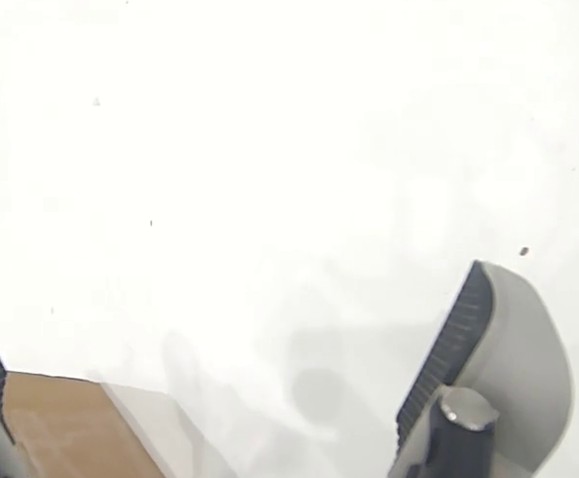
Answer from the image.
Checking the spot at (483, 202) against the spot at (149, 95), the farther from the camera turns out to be the spot at (149, 95).
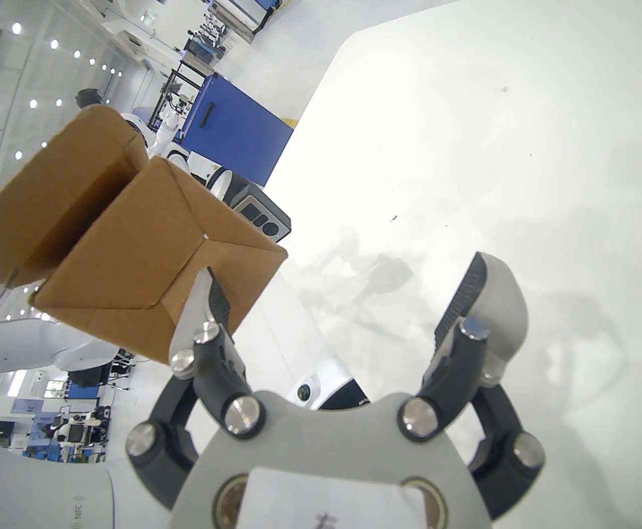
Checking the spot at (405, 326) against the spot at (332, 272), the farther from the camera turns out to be the spot at (332, 272).
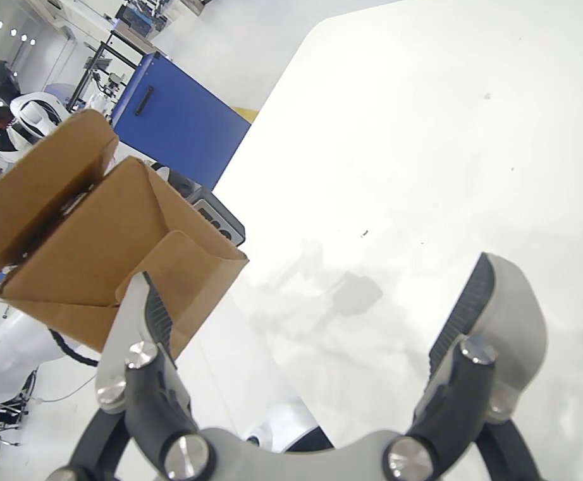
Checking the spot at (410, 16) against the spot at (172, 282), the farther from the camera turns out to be the spot at (410, 16).
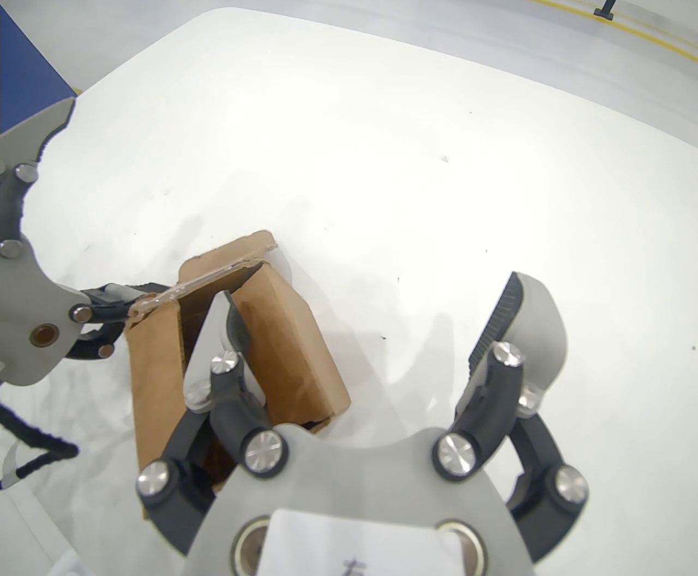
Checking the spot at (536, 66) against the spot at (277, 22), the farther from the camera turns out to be the spot at (536, 66).
